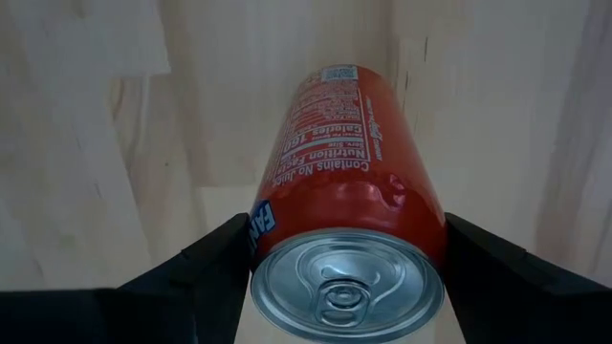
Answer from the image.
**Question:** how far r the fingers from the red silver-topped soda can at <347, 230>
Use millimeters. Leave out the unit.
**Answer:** 38

